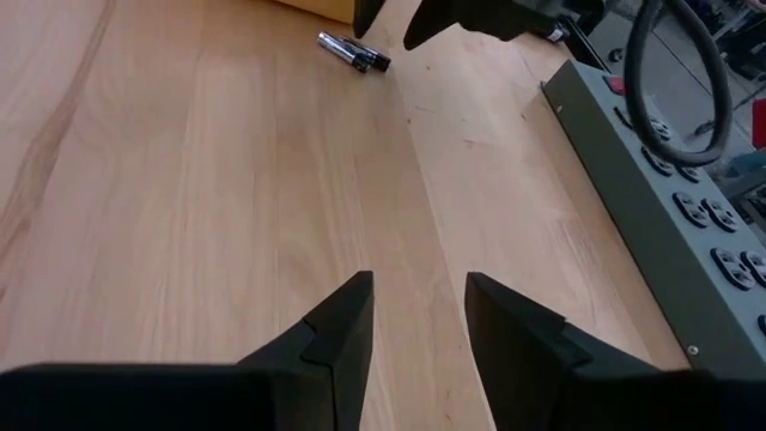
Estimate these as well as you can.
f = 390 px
### If the end effector should aim straight at the small ribbed battery at 328,42, what in-plane move is needed?
(A) 0.054 m to the right, 0.077 m down
(B) 0.054 m to the left, 0.077 m up
(C) 0.054 m to the left, 0.077 m down
(D) 0.054 m to the right, 0.077 m up
(B)

### Tell me how much farther the gripper must advance to line up with the small ribbed battery at 328,42.
(A) 0.222 m
(B) 0.126 m
(A)

